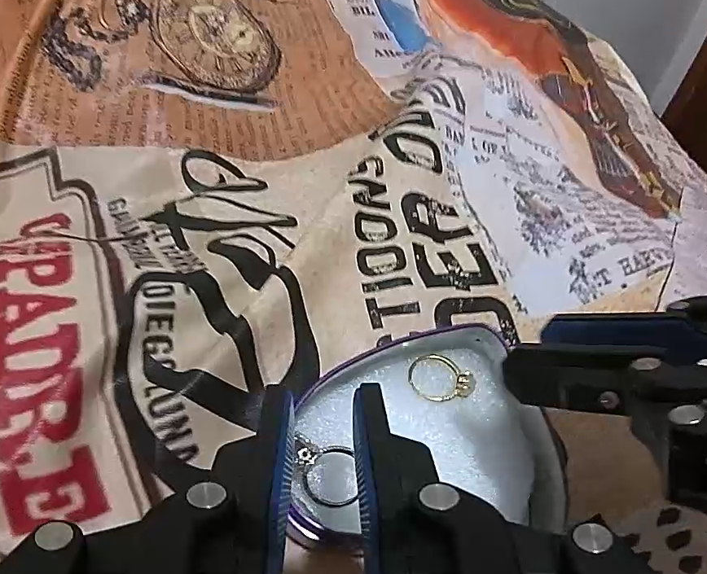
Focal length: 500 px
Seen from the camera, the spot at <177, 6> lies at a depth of 0.35 metres.
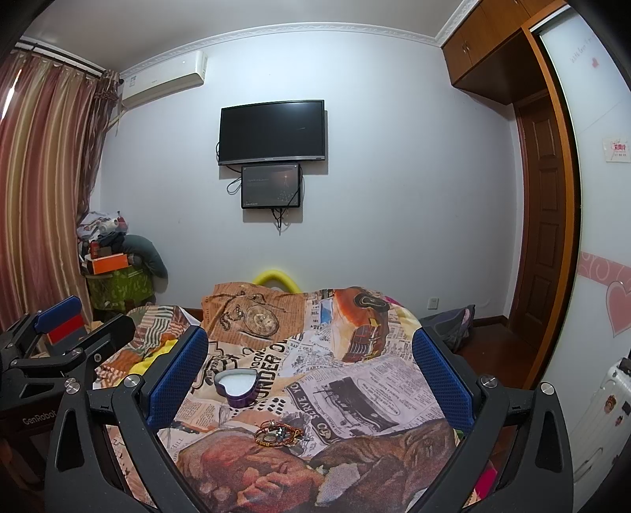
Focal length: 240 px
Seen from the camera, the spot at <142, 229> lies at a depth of 1.67 metres.
